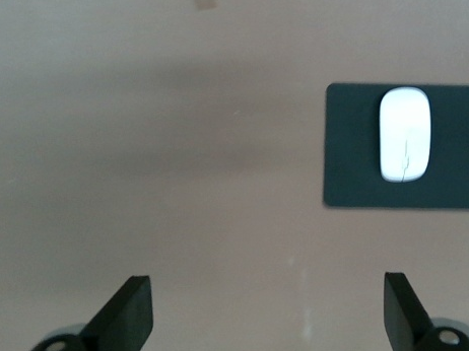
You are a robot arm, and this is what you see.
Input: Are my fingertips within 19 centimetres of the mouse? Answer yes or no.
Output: No.
